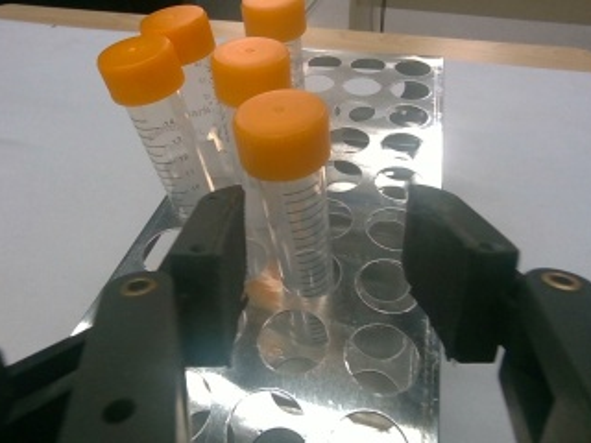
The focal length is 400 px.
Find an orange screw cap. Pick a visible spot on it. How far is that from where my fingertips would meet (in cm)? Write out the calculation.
Where the fingertips would meet: at (328, 244), depth ≈ 11.2 cm
Orange screw cap: at (285, 139), depth ≈ 8.3 cm
Ahead = object depth - fingertip depth = 8.3 - 11.2 = -2.9 cm
Right of the fingertips ≈ -1.1 cm
Down from the fingertips ≈ -2.3 cm
Straight-line distance = √(ahead² + right² + down²) = √((-2.9)² + (-1.1)² + (-2.3)²) = 3.9 cm
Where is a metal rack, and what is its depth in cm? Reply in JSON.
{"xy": [385, 277], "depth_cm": 12.1}
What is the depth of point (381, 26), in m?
1.457
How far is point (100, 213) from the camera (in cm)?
25.3
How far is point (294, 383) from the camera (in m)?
0.100
